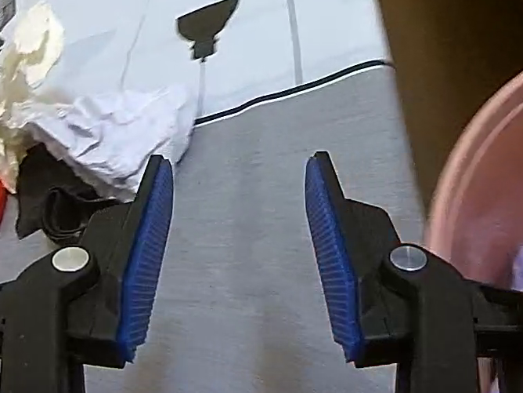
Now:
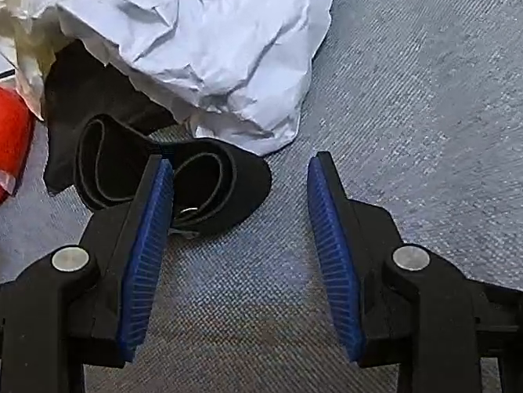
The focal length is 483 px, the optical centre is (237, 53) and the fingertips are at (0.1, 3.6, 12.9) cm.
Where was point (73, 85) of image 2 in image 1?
[35, 172]
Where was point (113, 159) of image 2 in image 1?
[65, 214]
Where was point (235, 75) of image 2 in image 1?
[131, 168]
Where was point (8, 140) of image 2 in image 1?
out of view
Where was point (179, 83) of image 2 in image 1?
[100, 170]
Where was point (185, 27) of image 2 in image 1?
[105, 140]
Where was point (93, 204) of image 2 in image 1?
[55, 238]
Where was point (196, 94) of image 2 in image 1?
[109, 177]
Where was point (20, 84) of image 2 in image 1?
[0, 168]
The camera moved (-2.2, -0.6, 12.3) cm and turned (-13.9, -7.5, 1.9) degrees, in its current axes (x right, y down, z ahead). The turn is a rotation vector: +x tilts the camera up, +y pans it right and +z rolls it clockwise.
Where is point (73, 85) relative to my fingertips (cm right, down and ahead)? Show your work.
In image 1: (35, 172)
Lens distortion: too large to triangulate
Depth by eye ~ 19.0 cm
Right of the camera ~ -6.7 cm
Down from the camera ~ 1.3 cm
Offset = (right, down, depth) - fingertips = (-6.7, 1.3, 19.0) - (0.1, 3.6, 12.9) = (-6.8, -2.3, 6.1) cm
Between the fingers? no
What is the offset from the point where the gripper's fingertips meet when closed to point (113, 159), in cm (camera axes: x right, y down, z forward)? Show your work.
In image 1: (65, 214)
Lens distortion: too large to triangulate
Depth by eye ~ 14.7 cm
Right of the camera ~ -3.9 cm
Down from the camera ~ 3.4 cm
Offset = (right, down, depth) - fingertips = (-3.9, 3.4, 14.7) - (0.1, 3.6, 12.9) = (-4.0, -0.2, 1.8) cm
Between the fingers? no
